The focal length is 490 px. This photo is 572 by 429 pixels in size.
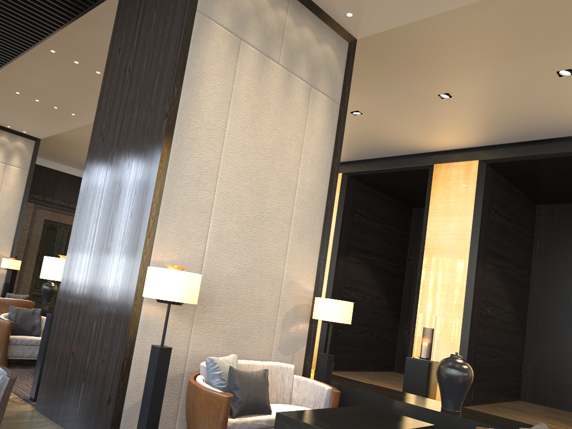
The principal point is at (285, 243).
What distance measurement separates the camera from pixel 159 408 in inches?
131

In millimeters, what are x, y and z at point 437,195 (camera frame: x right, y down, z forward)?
(2760, -874, 8999)

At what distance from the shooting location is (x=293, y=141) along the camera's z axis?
15.6ft

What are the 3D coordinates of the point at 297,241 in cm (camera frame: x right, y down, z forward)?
(11, -3, 483)

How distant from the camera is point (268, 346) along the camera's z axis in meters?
4.58

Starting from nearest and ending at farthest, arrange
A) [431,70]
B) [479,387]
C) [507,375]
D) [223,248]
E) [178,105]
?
[178,105], [223,248], [431,70], [479,387], [507,375]

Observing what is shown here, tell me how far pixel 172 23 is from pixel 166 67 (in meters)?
0.38

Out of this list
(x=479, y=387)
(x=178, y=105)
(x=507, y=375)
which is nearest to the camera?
(x=178, y=105)

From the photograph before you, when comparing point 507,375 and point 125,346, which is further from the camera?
point 507,375

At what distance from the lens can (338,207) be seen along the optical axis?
1051 centimetres

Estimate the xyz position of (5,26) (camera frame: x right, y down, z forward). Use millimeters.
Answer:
(-3315, -2566, 5839)

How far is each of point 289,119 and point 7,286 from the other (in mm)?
8910

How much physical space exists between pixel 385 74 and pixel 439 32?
117 centimetres

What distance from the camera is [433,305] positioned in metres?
8.64

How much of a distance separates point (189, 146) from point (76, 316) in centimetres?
168

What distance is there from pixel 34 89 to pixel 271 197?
605 cm

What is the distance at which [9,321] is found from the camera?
5758 millimetres

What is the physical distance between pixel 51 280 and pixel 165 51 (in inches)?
91.7

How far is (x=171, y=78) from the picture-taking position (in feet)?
12.4

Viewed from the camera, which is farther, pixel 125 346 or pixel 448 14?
pixel 448 14

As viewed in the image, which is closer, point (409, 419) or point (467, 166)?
point (409, 419)

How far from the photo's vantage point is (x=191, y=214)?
12.8ft

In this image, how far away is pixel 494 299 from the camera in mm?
8972
